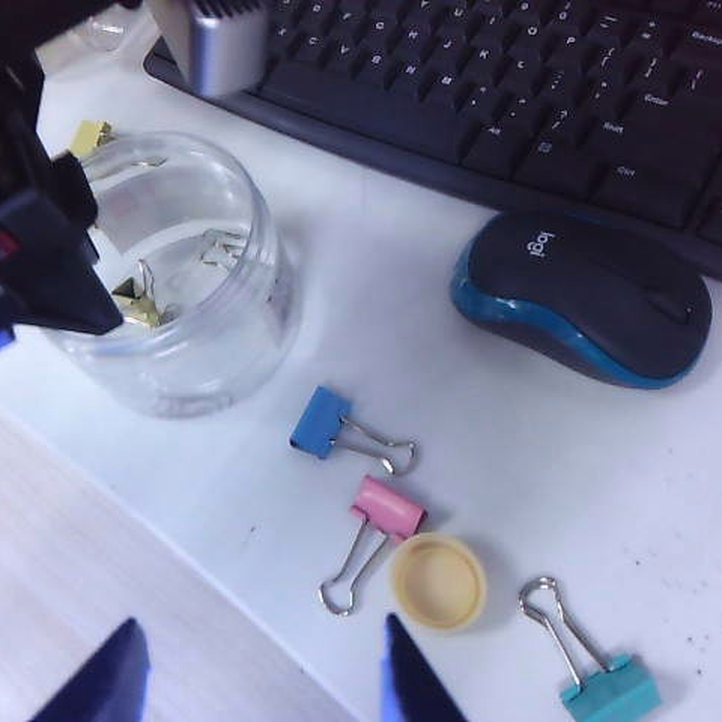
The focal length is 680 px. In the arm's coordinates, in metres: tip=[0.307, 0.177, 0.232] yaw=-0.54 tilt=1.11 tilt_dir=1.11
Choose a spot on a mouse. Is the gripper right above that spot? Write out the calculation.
Mouse: pixel (582, 295)
Where the gripper would land: (380, 717)
Error right in the picture ≈ 0.081 m
Error up in the picture ≈ 0.134 m
Picture right, in the arm's axes = (cos(yaw), sin(yaw)) = (cos(-0.54), sin(-0.54)) = (0.858, -0.514)
Picture up, in the arm's axes = (-sin(yaw), cos(yaw)) = (0.514, 0.858)
Move = error right * picture right + error up * picture up = 0.081 * (0.858, -0.514) + 0.134 * (0.514, 0.858) = (0.138, 0.073) m
New position = tip + move = (0.307, 0.177) + (0.138, 0.073) = (0.445, 0.250) m
Distance to move = sqrt(0.138^2 + 0.073^2) = 0.156 m
Lined up (within 0.02 m)? 0.156 >= 0.02, so no
